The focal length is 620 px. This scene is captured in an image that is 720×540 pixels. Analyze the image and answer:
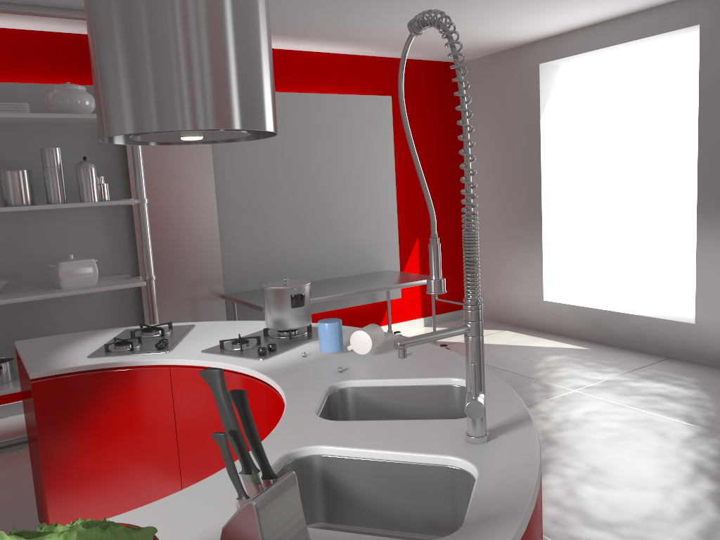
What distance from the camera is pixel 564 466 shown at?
122 inches

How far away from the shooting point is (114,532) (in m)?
0.73

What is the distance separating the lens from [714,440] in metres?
3.30

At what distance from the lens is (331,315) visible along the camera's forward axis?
18.6 feet

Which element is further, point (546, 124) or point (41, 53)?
point (546, 124)

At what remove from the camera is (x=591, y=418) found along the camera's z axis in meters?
3.68

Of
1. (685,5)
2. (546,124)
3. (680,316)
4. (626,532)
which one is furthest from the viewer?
(546,124)

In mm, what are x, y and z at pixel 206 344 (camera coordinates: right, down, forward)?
(-581, 280, 2356)

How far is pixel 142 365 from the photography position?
7.21 feet

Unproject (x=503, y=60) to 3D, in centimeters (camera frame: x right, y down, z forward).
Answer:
(133, -194, 578)

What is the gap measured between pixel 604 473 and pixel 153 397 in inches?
84.1

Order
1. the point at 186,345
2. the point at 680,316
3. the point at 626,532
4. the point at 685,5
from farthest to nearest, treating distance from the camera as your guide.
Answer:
the point at 680,316, the point at 685,5, the point at 626,532, the point at 186,345

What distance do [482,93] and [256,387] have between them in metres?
4.83

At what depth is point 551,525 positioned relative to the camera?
102 inches

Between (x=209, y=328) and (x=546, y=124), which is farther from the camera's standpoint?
(x=546, y=124)

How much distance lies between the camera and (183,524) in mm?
1073

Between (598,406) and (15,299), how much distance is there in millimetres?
3493

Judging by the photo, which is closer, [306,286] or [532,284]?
[306,286]

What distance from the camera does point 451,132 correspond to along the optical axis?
6.26 metres

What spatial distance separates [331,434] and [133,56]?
137 cm

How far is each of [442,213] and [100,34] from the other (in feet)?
15.0

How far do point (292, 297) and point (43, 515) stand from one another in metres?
1.25

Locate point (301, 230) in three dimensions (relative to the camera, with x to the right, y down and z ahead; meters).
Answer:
(-0.47, -0.32, 5.10)
